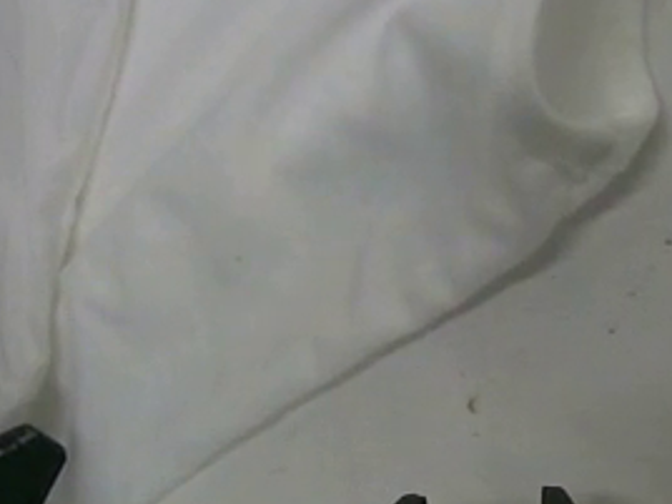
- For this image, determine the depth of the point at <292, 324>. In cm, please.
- 19.6 cm
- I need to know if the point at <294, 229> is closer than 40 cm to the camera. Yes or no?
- yes
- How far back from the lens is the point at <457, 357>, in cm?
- 17.0 cm
